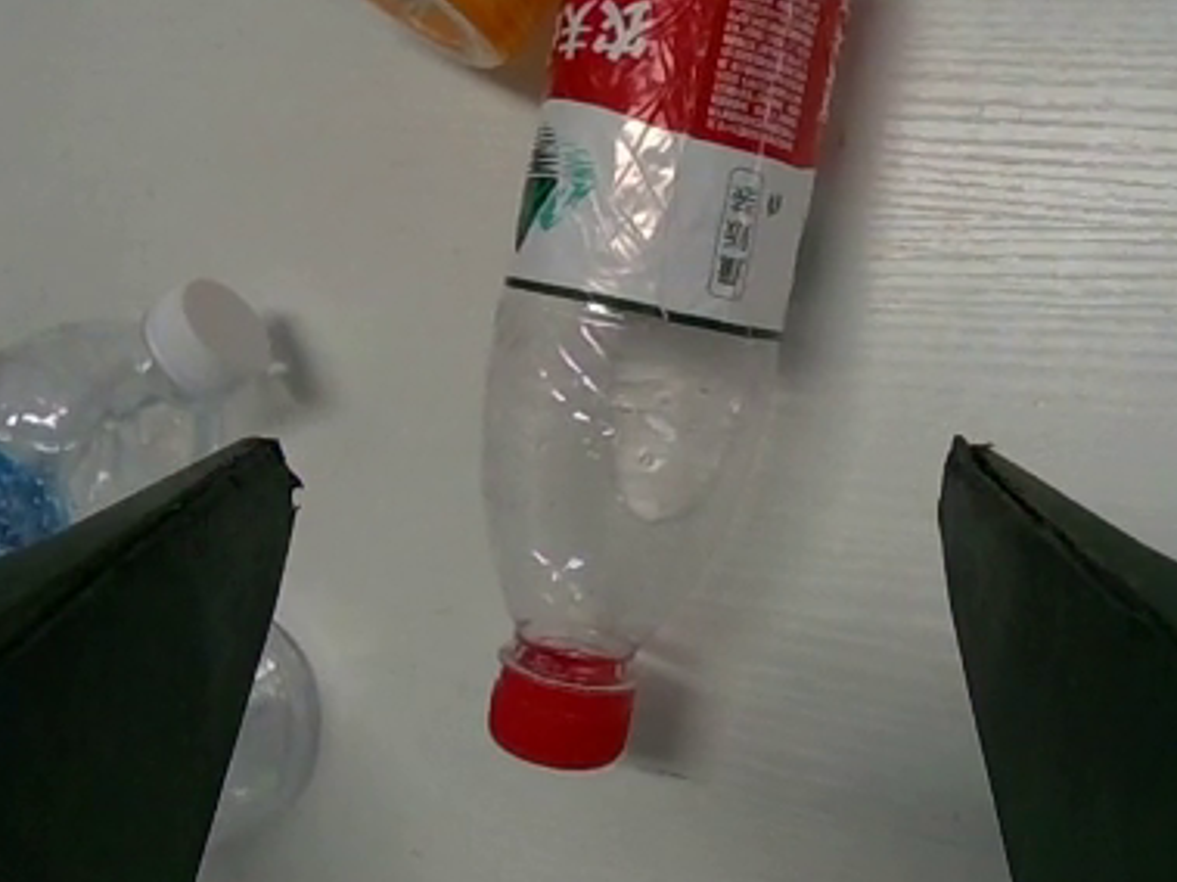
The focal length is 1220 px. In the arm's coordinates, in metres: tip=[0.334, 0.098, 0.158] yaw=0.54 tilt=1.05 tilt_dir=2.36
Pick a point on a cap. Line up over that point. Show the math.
Cap: pixel (206, 336)
Spot straight below the gripper: (890, 472)
Error right in the image: about -0.169 m
Error up in the image: about 0.034 m
Image right, in the arm's axes = (cos(yaw), sin(yaw)) = (cos(0.54), sin(0.54)) = (0.858, 0.514)
Image up, in the arm's axes = (-sin(yaw), cos(yaw)) = (-0.514, 0.858)
Move = error right * image right + error up * image up = -0.169 * (0.858, 0.514) + 0.034 * (-0.514, 0.858) = (-0.162, -0.058) m
Goal = tip + move = (0.334, 0.098) + (-0.162, -0.058) = (0.172, 0.040) m
Distance to move = sqrt((-0.162)^2 + (-0.058)^2) = 0.172 m
Already lined up (within 0.02 m)? 0.172 >= 0.02, so no
